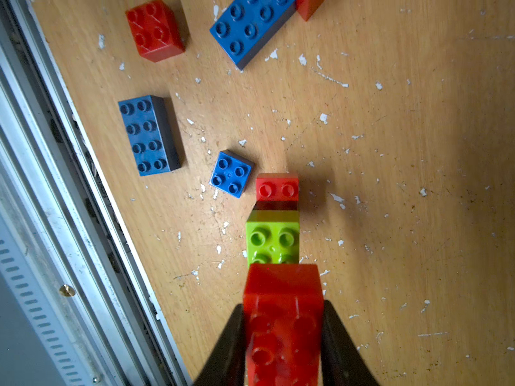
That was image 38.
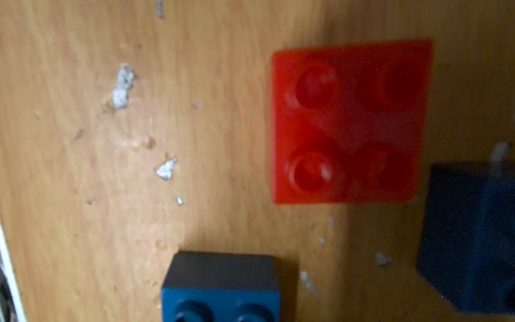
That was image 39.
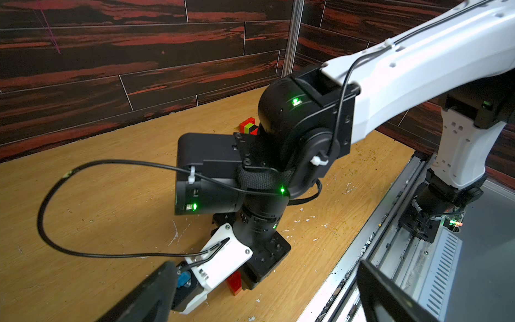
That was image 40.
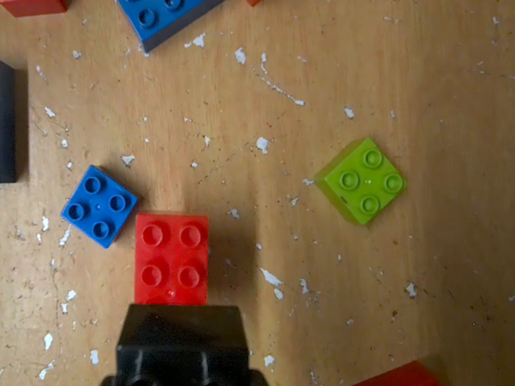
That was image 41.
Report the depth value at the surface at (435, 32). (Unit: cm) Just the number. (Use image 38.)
16.1
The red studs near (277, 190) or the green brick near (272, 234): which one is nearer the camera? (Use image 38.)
green brick
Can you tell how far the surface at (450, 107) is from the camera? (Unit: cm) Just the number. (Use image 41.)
23.7
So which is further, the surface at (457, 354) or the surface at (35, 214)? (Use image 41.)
surface at (457, 354)
